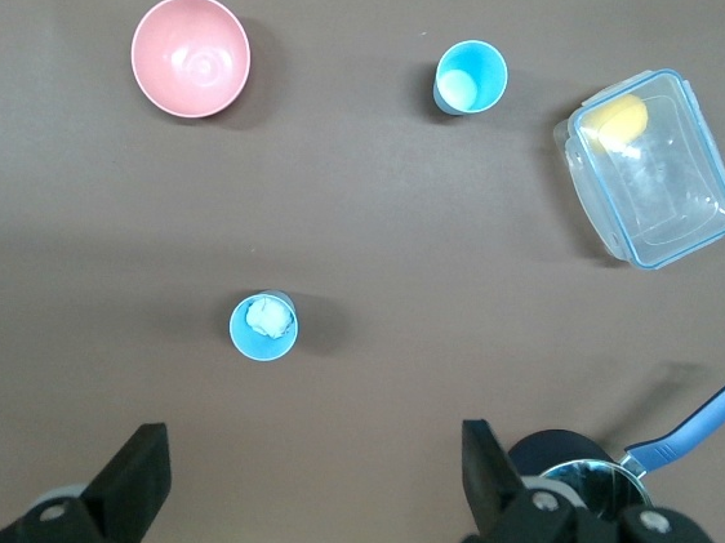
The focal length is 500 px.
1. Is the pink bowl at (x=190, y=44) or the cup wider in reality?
The pink bowl.
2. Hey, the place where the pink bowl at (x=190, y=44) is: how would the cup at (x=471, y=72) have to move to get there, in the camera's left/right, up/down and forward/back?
33.3 cm left, 3.3 cm up, 0.4 cm back.
